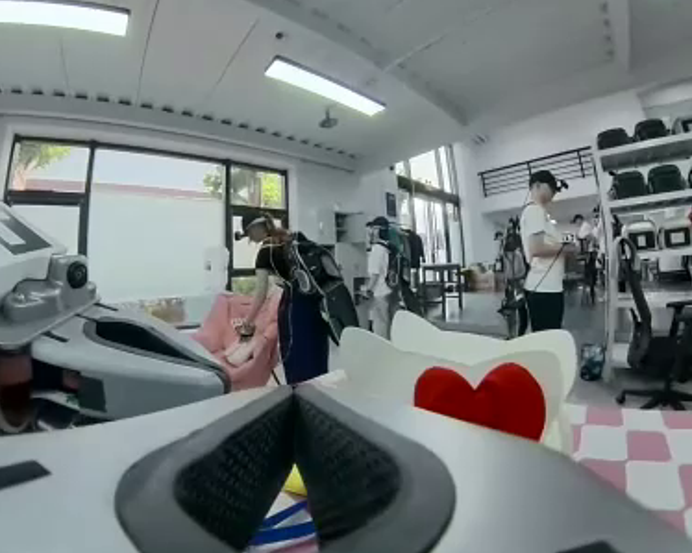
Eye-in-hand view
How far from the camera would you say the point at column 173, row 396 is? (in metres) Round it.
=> 0.1 metres.
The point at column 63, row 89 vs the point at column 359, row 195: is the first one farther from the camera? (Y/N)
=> N.
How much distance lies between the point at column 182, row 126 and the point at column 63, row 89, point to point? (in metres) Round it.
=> 1.3 metres.
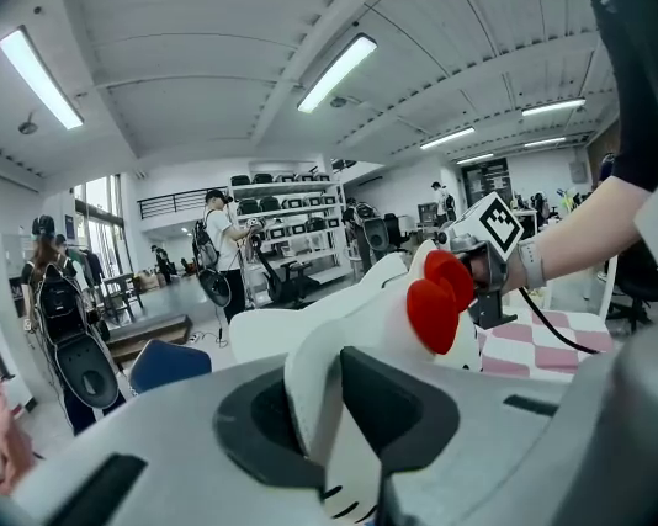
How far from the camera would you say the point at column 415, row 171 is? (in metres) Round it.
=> 4.7 metres.
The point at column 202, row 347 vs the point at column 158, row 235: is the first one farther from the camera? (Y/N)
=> N.
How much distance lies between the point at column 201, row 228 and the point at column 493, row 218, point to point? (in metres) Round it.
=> 2.0 metres.
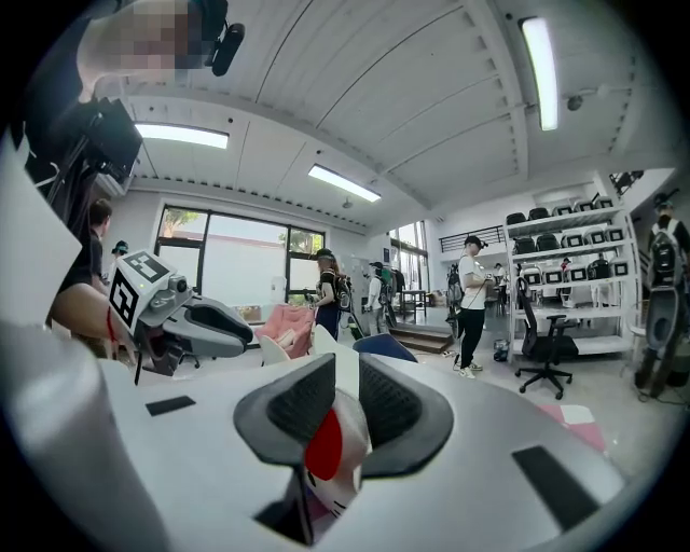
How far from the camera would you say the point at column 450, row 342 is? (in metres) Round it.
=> 2.5 metres.
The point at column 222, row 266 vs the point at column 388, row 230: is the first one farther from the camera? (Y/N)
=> N.
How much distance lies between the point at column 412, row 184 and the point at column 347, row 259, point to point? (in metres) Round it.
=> 1.9 metres.
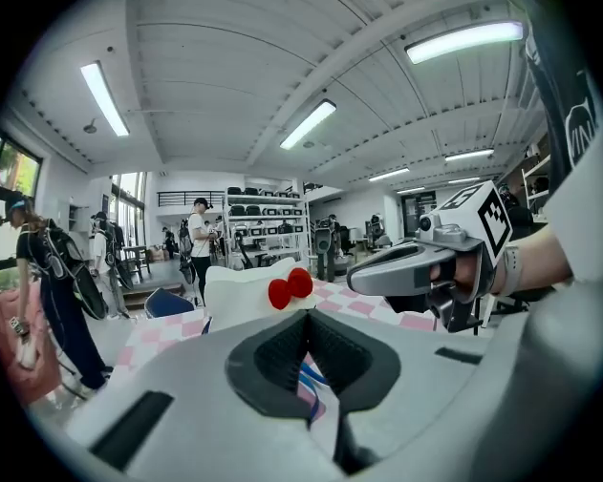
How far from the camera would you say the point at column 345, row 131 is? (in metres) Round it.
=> 2.2 metres.
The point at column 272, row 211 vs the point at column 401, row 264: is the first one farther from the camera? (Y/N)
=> Y.
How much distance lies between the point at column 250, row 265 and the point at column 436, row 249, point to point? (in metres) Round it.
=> 2.2 metres.
